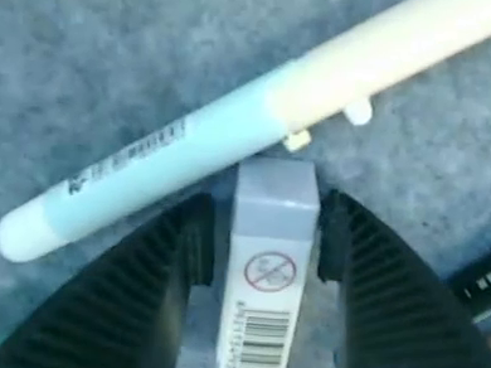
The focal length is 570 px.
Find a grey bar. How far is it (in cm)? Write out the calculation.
Location: (265, 308)
Edge pixels: (225, 280), (304, 289)
Apparent span = √((304 - 225)² + (289 - 280)²) = 80 px
True span ≈ 1.6 cm
Depth = focal length · true span / apparent span = 570 · 1.6 / 80 = 11.4 cm
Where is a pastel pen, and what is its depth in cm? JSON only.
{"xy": [341, 86], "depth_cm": 9.9}
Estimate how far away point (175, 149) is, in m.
0.105
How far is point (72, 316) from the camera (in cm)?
8.9
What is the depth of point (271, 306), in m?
0.114
